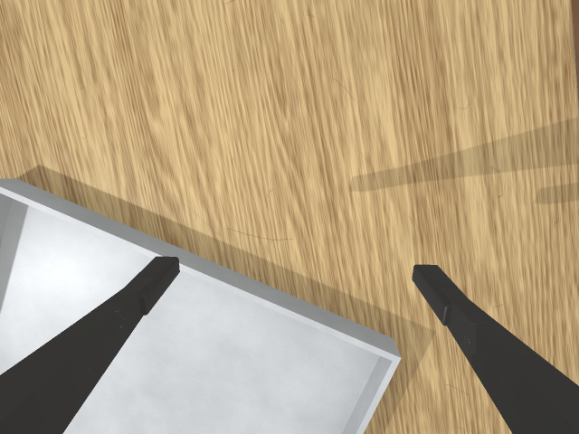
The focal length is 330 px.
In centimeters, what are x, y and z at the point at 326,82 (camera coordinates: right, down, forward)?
(2.4, -8.8, 21.6)

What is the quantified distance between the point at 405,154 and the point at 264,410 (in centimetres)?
21.3

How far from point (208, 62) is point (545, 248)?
0.253 metres

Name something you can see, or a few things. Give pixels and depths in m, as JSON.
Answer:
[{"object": "tray", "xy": [186, 337], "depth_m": 0.248}]

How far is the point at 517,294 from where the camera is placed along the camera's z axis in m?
0.222

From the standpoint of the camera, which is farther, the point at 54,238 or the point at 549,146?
the point at 54,238

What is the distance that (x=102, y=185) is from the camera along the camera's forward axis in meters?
0.242

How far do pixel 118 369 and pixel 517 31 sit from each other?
362 millimetres

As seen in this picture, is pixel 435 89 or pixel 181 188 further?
pixel 181 188

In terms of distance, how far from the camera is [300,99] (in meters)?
0.219

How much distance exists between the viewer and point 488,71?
20.5 centimetres

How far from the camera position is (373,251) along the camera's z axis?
228mm

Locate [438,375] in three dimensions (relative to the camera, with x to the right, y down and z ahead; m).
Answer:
(0.106, 0.113, 0.235)

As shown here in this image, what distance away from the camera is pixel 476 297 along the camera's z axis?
8.84 inches

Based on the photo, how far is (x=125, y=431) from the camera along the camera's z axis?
10.43 inches

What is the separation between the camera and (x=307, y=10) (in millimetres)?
211

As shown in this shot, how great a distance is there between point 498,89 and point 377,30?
0.084m
